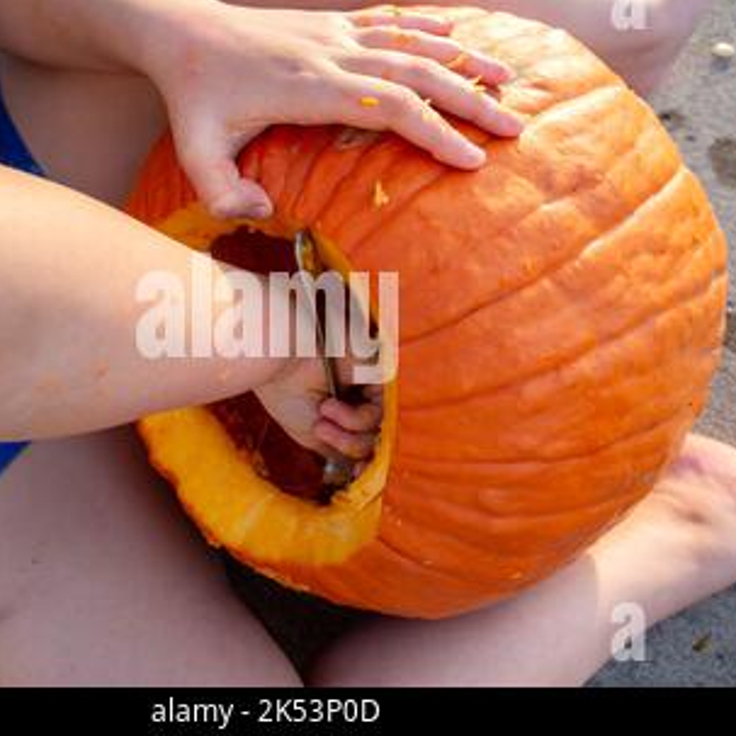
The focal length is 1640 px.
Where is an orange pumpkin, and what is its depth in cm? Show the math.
Pixel: (484, 341)
Edge pixels: (295, 584), (644, 108)
Span in the image = sqrt((644 - 295)^2 + (584 - 108)^2) = 590 px
True span ≈ 28.5 cm
Distance from the camera = focal length * true span / span in the image = 1640 * 28.5 / 590 = 79.2 cm
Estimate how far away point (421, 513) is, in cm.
80.2
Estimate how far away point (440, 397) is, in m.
0.776
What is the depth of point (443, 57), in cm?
80.2
